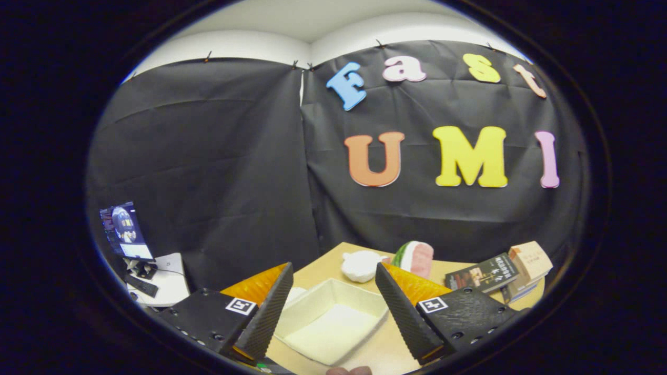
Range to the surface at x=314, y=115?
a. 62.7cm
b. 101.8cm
b.
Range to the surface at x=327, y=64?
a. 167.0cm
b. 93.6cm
b.
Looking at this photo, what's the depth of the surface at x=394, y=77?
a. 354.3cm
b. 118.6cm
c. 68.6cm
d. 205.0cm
c.
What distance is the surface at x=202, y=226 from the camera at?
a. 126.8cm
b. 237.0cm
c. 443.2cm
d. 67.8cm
d.
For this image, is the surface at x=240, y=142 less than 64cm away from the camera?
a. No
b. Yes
a.
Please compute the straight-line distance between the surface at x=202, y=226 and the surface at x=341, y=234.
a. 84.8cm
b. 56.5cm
a.
